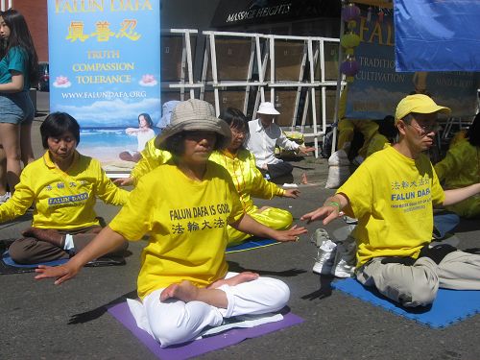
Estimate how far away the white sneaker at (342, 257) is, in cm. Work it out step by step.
Opposite edges: (349, 236), (341, 278)
Real size parallel to the image plane ~ 31.8 cm
Apparent size = sqrt((349 - 341)**2 + (278 - 236)**2) = 43 px
Focal length ~ 570 px
Depth = focal length * real size / apparent size = 570 * 31.8 / 43 = 421.5 cm
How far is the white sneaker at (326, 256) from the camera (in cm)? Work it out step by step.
Opposite edges: (329, 239), (321, 274)
Real size parallel to the image plane ~ 27.3 cm
Apparent size = sqrt((329 - 321)**2 + (274 - 239)**2) = 36 px
Depth = focal length * real size / apparent size = 570 * 27.3 / 36 = 432.2 cm
